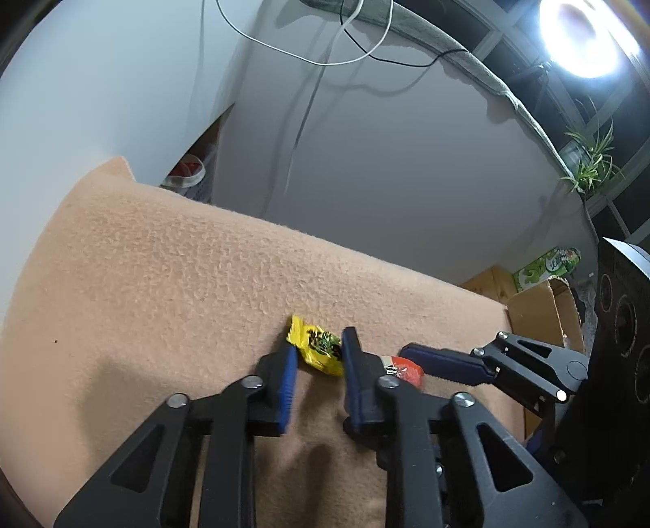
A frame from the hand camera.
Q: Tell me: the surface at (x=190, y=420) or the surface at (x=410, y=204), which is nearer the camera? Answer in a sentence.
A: In the depth comparison of the surface at (x=190, y=420) and the surface at (x=410, y=204), the closer one is the surface at (x=190, y=420).
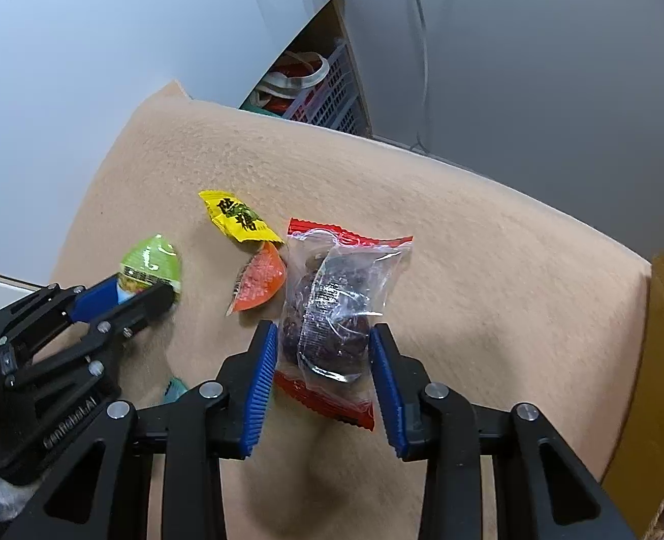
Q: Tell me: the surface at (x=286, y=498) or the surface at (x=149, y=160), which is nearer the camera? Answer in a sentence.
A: In the depth comparison of the surface at (x=286, y=498) and the surface at (x=149, y=160), the closer one is the surface at (x=286, y=498).
